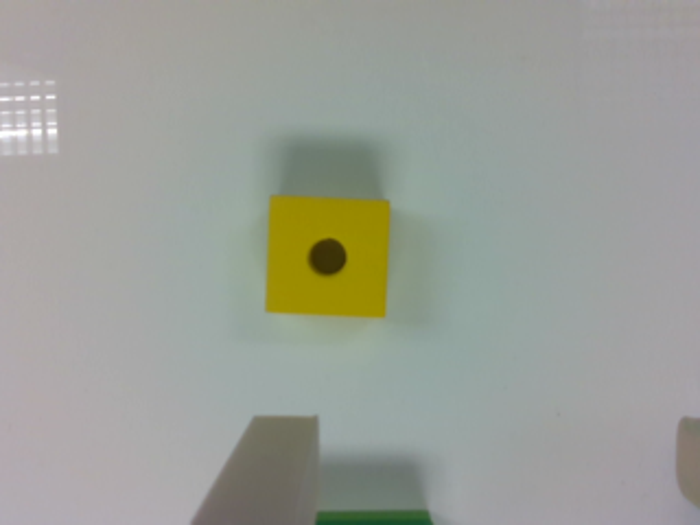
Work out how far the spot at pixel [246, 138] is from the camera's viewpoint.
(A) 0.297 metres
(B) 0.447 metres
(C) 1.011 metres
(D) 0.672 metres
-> (A) 0.297 metres
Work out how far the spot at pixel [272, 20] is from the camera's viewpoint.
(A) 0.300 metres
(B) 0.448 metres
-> (A) 0.300 metres
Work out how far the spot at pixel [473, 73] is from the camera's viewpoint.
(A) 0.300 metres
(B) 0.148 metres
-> (A) 0.300 metres
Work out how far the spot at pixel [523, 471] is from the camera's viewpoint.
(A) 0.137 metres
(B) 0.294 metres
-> (B) 0.294 metres
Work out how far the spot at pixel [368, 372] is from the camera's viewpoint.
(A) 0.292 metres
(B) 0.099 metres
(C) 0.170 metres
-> (A) 0.292 metres
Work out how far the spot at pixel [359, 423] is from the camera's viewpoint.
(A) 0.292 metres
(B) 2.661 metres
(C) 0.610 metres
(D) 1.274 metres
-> (A) 0.292 metres
